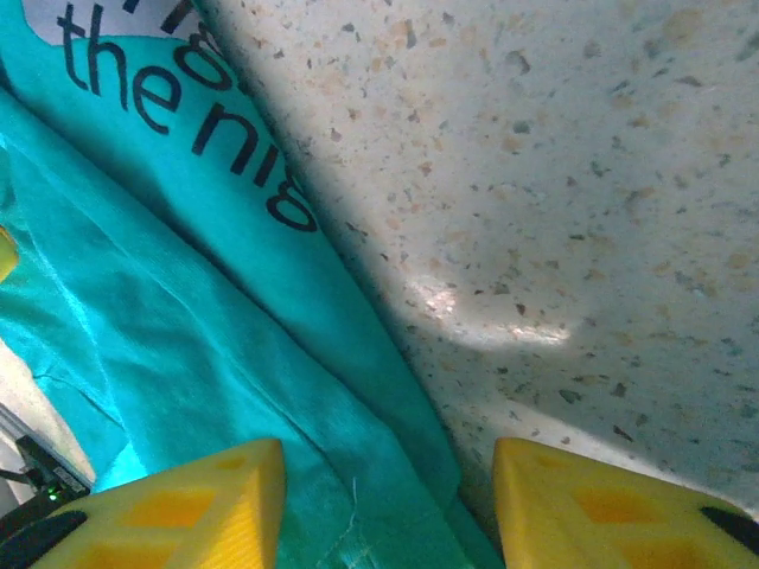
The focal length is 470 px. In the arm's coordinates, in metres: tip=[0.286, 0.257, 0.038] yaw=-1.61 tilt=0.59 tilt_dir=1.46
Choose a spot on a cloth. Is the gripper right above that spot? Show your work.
Cloth: at (183, 311)
Going straight down, the gripper lands at: (451, 391)
Gap right in the picture: about -0.058 m
Gap up in the picture: about 0.020 m
Picture right, in the arm's axes = (cos(yaw), sin(yaw)) = (cos(-1.61), sin(-1.61)) = (-0.039, -0.999)
Picture up, in the arm's axes = (-sin(yaw), cos(yaw)) = (0.999, -0.039)
Move = gap right * picture right + gap up * picture up = -0.058 * (-0.039, -0.999) + 0.020 * (0.999, -0.039) = (0.022, 0.057) m
Goal = tip + move = (0.286, 0.257) + (0.022, 0.057) = (0.308, 0.314) m
Length of the move = sqrt(0.022^2 + 0.057^2) = 0.061 m
Lined up (within 0.02 m)? 0.061 >= 0.02, so no
